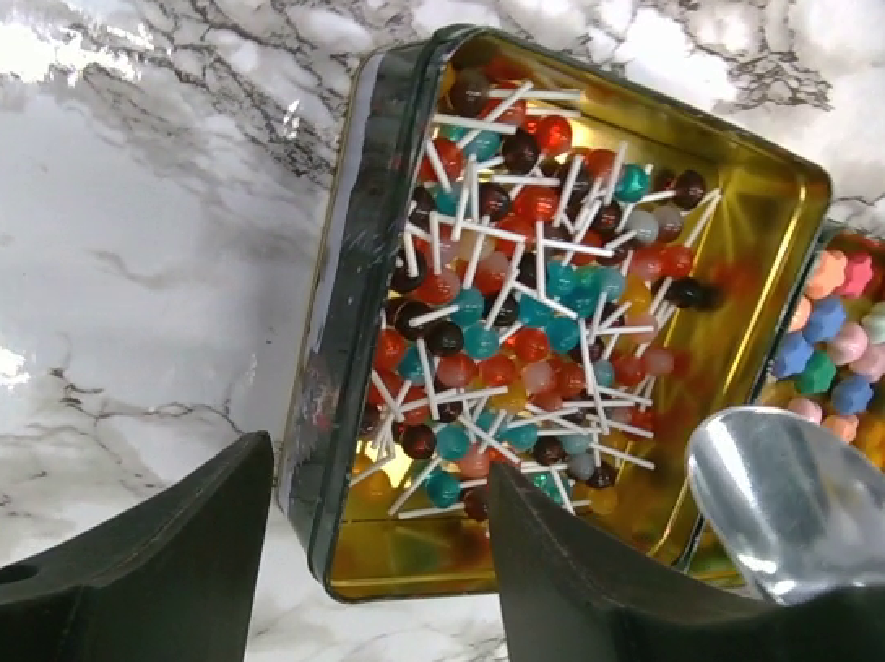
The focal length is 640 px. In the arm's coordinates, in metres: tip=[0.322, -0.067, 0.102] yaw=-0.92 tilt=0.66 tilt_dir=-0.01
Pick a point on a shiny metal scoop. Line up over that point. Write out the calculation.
Shiny metal scoop: at (807, 518)
Going straight down, the gripper lands at: (275, 370)
Offset right in the image ≈ 0.128 m
Offset up in the image ≈ -0.031 m
Image right, in the arm's axes = (cos(yaw), sin(yaw)) = (cos(-0.92), sin(-0.92)) = (0.606, -0.796)
Image up, in the arm's axes = (-sin(yaw), cos(yaw)) = (0.796, 0.606)
Move = offset right × image right + offset up × image up = 0.128 × (0.606, -0.796) + (-0.031) × (0.796, 0.606) = (0.053, -0.121) m
New position = tip + move = (0.322, -0.067) + (0.053, -0.121) = (0.375, -0.188) m
Length of the move = √(0.053² + (-0.121)²) = 0.132 m
Lined up before the move (within 0.02 m)? 0.132 ≥ 0.02, so no
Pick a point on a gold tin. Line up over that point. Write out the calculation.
Gold tin: at (367, 555)
Going straight down, the gripper lands at: (275, 370)
Offset right in the image ≈ 0.022 m
Offset up in the image ≈ -0.066 m
Image right, in the arm's axes = (cos(yaw), sin(yaw)) = (cos(-0.92), sin(-0.92)) = (0.606, -0.796)
Image up, in the arm's axes = (-sin(yaw), cos(yaw)) = (0.796, 0.606)
Move = offset right × image right + offset up × image up = 0.022 × (0.606, -0.796) + (-0.066) × (0.796, 0.606) = (-0.039, -0.058) m
New position = tip + move = (0.322, -0.067) + (-0.039, -0.058) = (0.283, -0.125) m
Length of the move = √((-0.039)² + (-0.058)²) = 0.070 m
Lined up before the move (within 0.02 m)? 0.070 ≥ 0.02, so no
